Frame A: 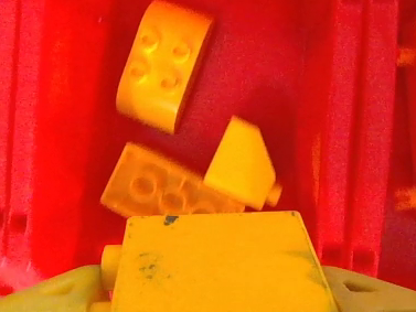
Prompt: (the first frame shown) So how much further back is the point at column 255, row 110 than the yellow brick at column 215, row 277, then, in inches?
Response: 5.9 in

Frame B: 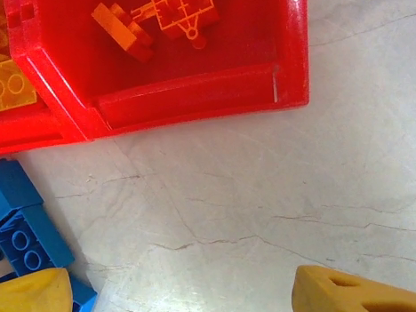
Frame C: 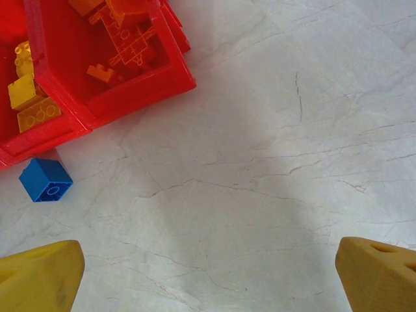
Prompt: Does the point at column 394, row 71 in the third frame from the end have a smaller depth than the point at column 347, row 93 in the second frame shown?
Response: yes

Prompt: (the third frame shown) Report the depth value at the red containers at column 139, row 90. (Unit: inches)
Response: 9.1 in

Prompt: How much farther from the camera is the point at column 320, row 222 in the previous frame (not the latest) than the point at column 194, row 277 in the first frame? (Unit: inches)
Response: 5.2 in

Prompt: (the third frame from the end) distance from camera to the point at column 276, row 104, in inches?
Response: 8.7 in

